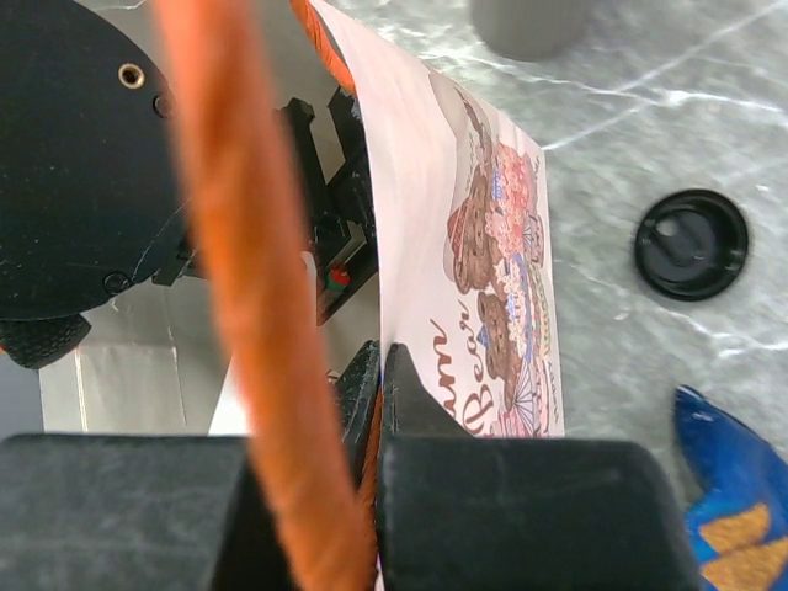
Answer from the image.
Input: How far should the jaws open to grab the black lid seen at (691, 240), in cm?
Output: 8.9 cm.
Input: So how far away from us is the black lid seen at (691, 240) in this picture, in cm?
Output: 39.6 cm.
